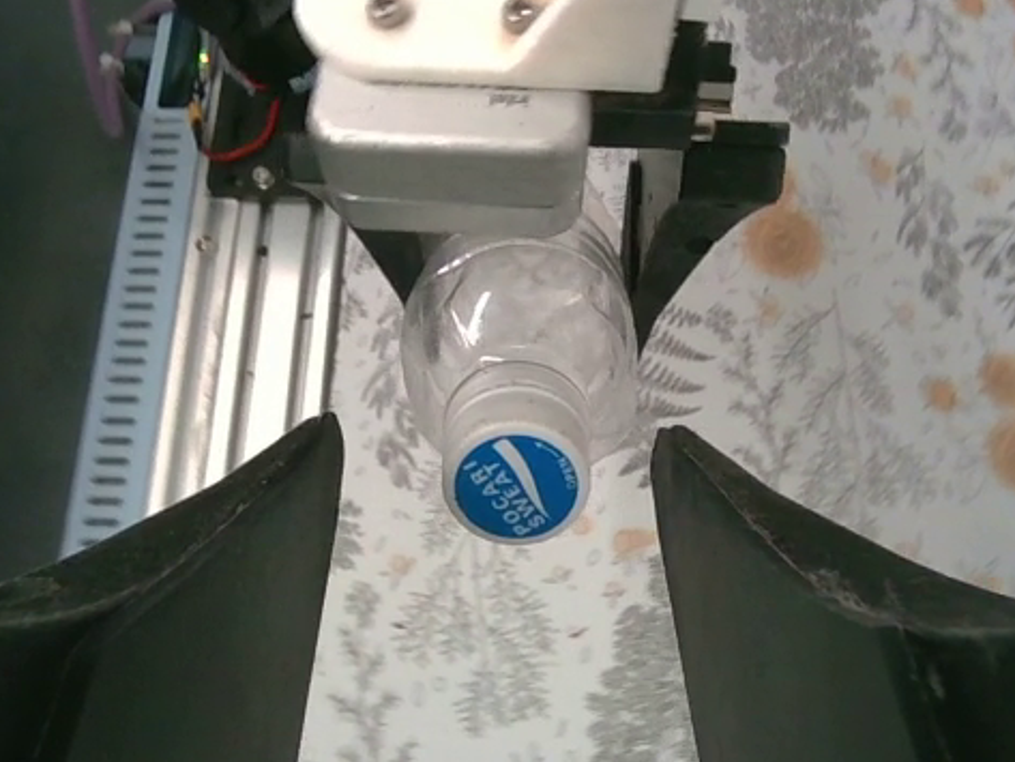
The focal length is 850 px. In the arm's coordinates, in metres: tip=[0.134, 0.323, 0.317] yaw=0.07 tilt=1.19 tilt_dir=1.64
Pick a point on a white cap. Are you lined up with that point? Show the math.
White cap: pixel (513, 477)
Where the gripper would land if lowered straight down: (496, 451)
Offset right in the picture ≈ 0.004 m
Offset up in the picture ≈ -0.004 m
Picture right, in the arm's axes = (cos(yaw), sin(yaw)) = (cos(0.07), sin(0.07)) = (0.998, 0.070)
Picture up, in the arm's axes = (-sin(yaw), cos(yaw)) = (-0.070, 0.998)
Move = offset right × picture right + offset up × picture up = 0.004 × (0.998, 0.070) + (-0.004) × (-0.070, 0.998) = (0.004, -0.004) m
New position = tip + move = (0.134, 0.323) + (0.004, -0.004) = (0.138, 0.319) m
Length of the move = √(0.004² + (-0.004)²) = 0.006 m
Lined up (within 0.02 m)? 0.006 < 0.02, so yes
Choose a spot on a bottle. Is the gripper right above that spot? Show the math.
Bottle: pixel (518, 331)
Where the gripper would land if lowered straight down: (496, 451)
Offset right in the picture ≈ 0.004 m
Offset up in the picture ≈ 0.031 m
Picture right, in the arm's axes = (cos(yaw), sin(yaw)) = (cos(0.07), sin(0.07)) = (0.998, 0.070)
Picture up, in the arm's axes = (-sin(yaw), cos(yaw)) = (-0.070, 0.998)
Move = offset right × picture right + offset up × picture up = 0.004 × (0.998, 0.070) + 0.031 × (-0.070, 0.998) = (0.002, 0.031) m
New position = tip + move = (0.134, 0.323) + (0.002, 0.031) = (0.136, 0.354) m
Length of the move = √(0.002² + 0.031²) = 0.031 m
Lined up (within 0.02 m)? 0.031 ≥ 0.02, so no
